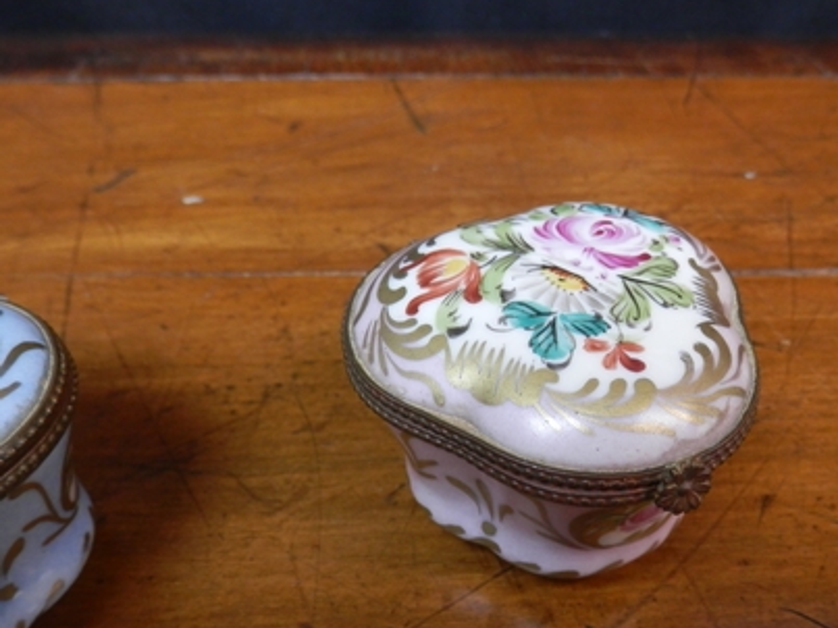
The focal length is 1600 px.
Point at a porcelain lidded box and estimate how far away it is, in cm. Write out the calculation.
Pixel: (556, 381)
Edges: (344, 331), (751, 419)
Apparent size = sqrt((751 - 344)**2 + (419 - 331)**2) = 416 px
Real size ~ 6.0 cm
Depth = focal length * real size / apparent size = 1600 * 6.0 / 416 = 23.1 cm
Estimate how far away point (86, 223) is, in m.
0.311
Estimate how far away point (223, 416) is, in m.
0.270
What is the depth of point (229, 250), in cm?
30.5
